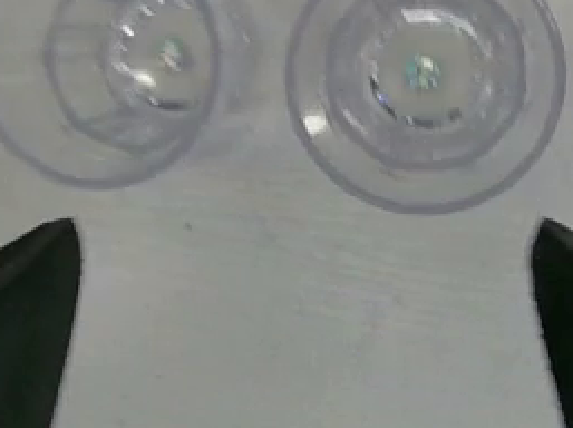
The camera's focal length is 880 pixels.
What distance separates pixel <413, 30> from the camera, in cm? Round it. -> Its depth is about 34 centimeters.
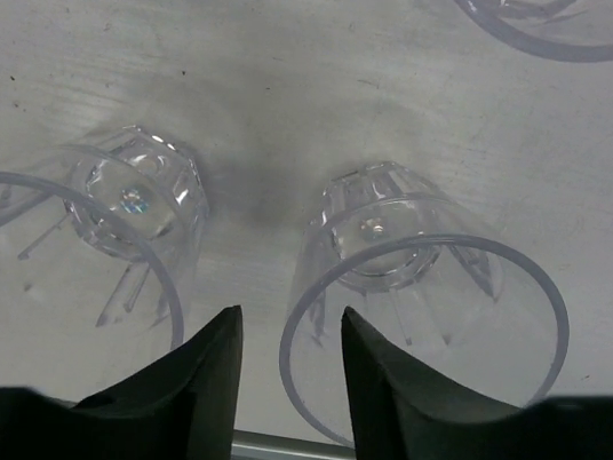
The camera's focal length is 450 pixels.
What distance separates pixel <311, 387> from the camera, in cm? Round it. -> Its depth is about 25 centimeters.
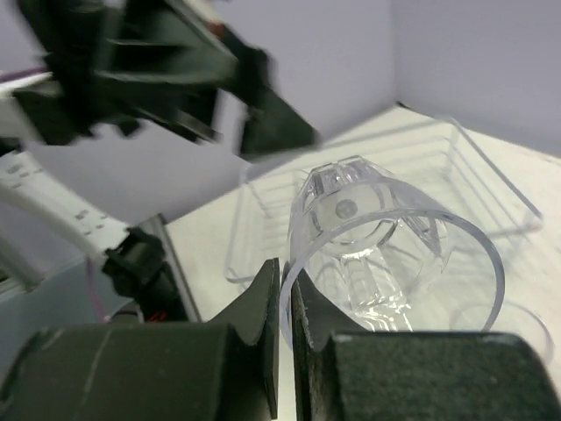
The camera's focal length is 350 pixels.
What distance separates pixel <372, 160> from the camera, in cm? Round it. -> Its depth is about 78 centimeters.
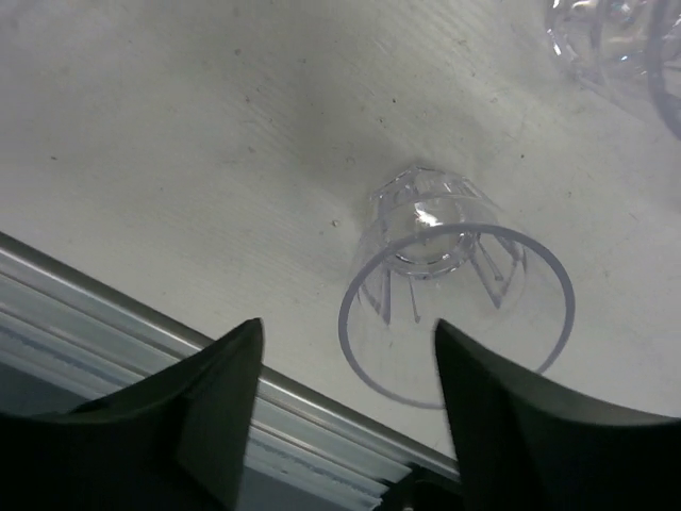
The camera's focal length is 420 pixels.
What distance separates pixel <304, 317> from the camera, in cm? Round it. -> Its depth is about 26 centimeters.
